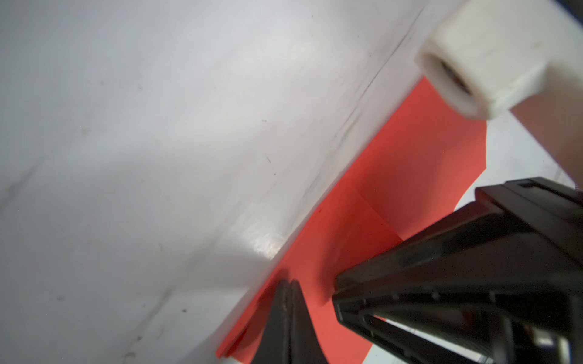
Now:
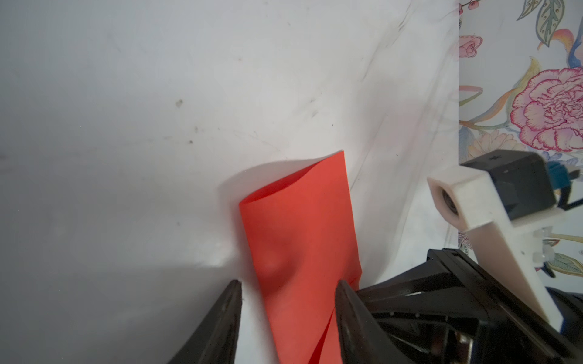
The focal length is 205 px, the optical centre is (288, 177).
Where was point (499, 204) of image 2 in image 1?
moved
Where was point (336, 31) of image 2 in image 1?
out of view
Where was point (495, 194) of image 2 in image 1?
moved
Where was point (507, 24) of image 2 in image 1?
out of view
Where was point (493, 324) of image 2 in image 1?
moved
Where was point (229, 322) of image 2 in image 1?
on the gripper
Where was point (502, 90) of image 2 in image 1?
out of view
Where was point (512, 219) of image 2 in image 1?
moved
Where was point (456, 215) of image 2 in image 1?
moved
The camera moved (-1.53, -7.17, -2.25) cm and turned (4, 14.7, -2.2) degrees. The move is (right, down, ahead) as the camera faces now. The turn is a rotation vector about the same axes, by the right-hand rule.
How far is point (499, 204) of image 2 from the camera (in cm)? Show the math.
In image 1: it moved, so can't triangulate
Depth by eye ≈ 11.0 cm
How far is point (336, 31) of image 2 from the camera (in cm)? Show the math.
In image 1: out of view, so can't triangulate
Depth by eye ≈ 14.3 cm
